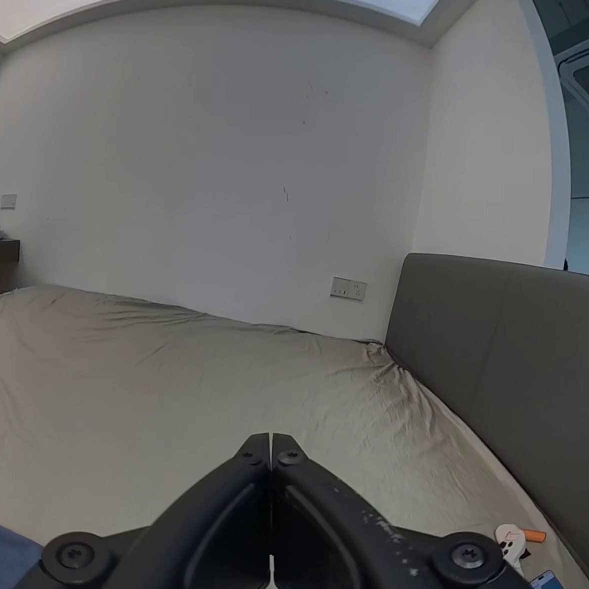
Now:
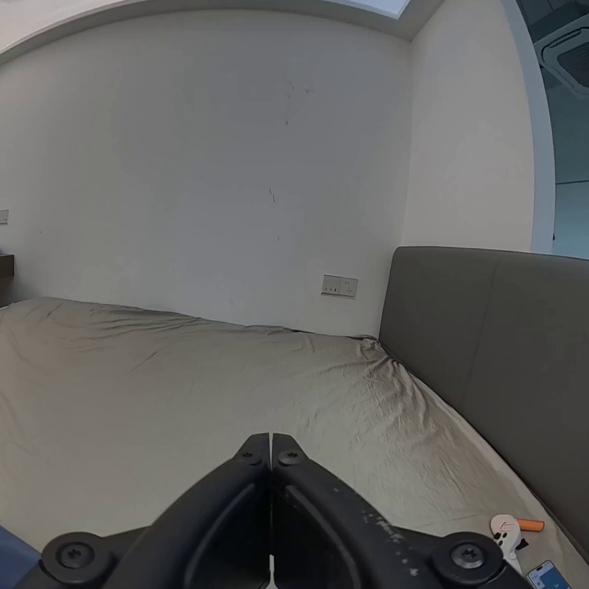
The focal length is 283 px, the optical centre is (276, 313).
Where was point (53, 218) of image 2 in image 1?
[62, 205]
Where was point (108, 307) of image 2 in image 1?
[113, 298]
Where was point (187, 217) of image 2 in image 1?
[198, 212]
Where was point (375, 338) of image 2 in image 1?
[381, 343]
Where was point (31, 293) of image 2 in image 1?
[35, 279]
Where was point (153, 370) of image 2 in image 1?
[159, 364]
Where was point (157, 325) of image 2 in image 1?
[163, 319]
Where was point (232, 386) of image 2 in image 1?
[240, 385]
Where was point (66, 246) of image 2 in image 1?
[74, 234]
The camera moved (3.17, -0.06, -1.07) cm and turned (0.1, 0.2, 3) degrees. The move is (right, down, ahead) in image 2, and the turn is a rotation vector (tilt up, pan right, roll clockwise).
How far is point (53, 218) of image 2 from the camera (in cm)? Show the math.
Same point in image 1: (62, 205)
Lens distortion: too large to triangulate
Estimated depth ≈ 123.9 cm
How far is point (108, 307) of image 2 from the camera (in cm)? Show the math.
Same point in image 1: (113, 298)
Lens distortion: too large to triangulate
Estimated depth ≈ 131.1 cm
